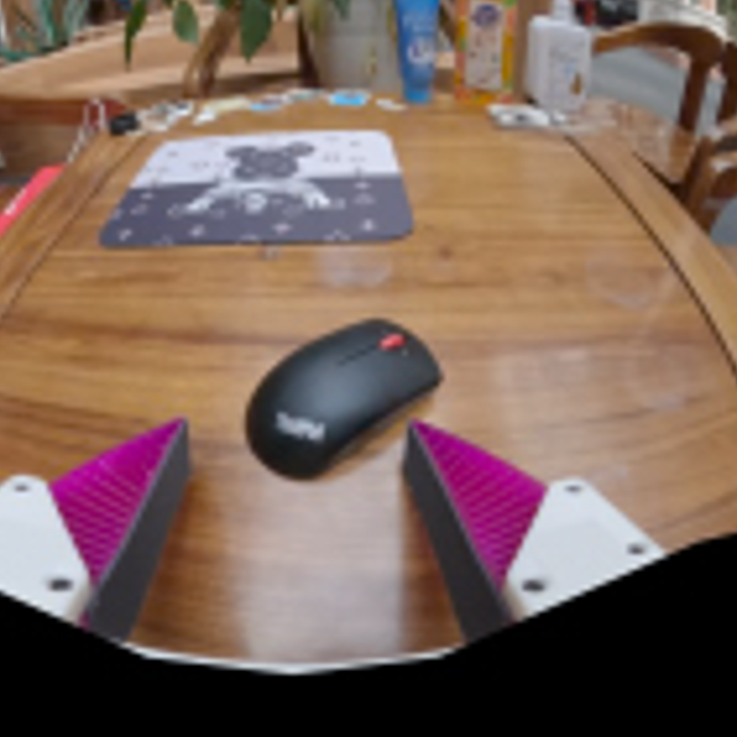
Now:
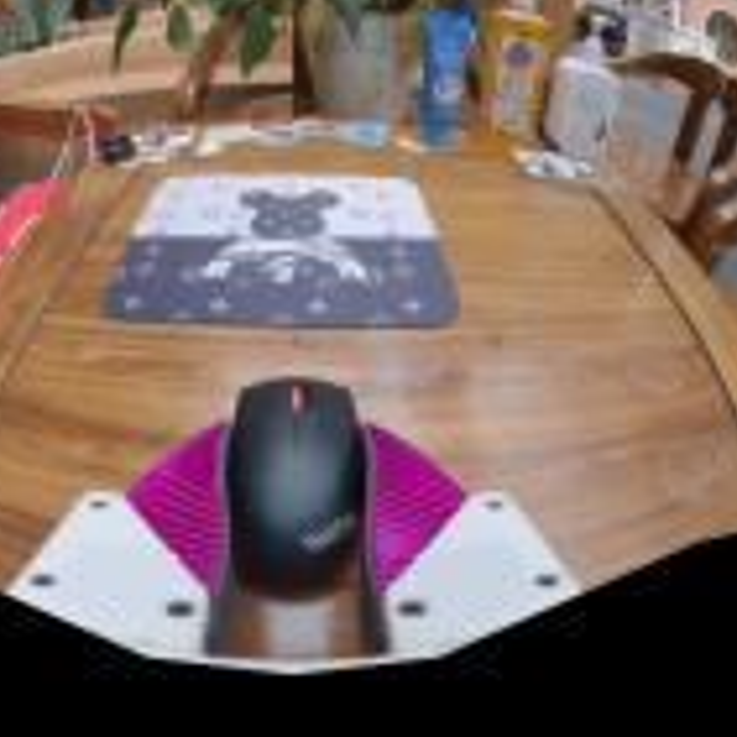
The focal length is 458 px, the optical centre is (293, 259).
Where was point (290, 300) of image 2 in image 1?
[258, 224]
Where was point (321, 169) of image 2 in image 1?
[303, 128]
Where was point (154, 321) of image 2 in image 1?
[141, 247]
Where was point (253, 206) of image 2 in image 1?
[237, 158]
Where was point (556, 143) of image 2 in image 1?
[534, 98]
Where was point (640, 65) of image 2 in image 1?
[638, 35]
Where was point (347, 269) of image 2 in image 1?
[313, 199]
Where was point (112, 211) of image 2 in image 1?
[116, 170]
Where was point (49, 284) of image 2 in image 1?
[56, 229]
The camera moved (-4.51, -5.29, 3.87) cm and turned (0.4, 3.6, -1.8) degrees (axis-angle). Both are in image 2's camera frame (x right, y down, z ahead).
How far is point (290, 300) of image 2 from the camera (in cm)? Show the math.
In image 1: (258, 224)
Lens distortion: small
Without the rotation = (258, 224) rotated by (-0.4, -3.6, 1.8) degrees = (230, 225)
Shift in y = 225 - 300 = -75 px
Pixels from centre = 225 - 259 = -34 px
Depth = (focal length × move down - pixels from centre × move ahead) / shift = (458 × (-5.29) - (-34) × 3.87) / (-75) = (-2422.82 - (-131.58)) / (-75) = -2291.24 / (-75) = 30.5 cm
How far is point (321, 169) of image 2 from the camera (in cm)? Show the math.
In image 1: (303, 128)
Lens distortion: small
Without the rotation = (303, 128) rotated by (-0.4, -3.6, 1.8) degrees = (278, 131)
Shift in x = 278 - 321 = -43 px
Pixels from centre = 278 - 293 = -15 px
Depth = (focal length × move right - pixels from centre × move ahead) / shift = (458 × (-4.51) - (-15) × 3.87) / (-43) = (-2065.58 - (-58.05)) / (-43) = -2007.53 / (-43) = 46.7 cm
